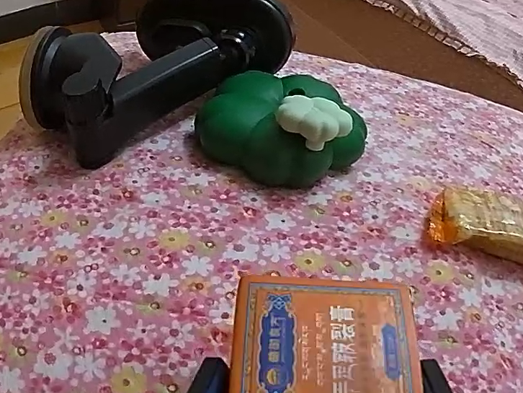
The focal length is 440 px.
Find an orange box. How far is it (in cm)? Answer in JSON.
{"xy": [325, 358], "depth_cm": 10.3}
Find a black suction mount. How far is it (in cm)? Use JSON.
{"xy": [201, 33], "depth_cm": 24.3}
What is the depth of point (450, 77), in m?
0.846
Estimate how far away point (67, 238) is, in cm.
17.1
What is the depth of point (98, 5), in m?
1.437
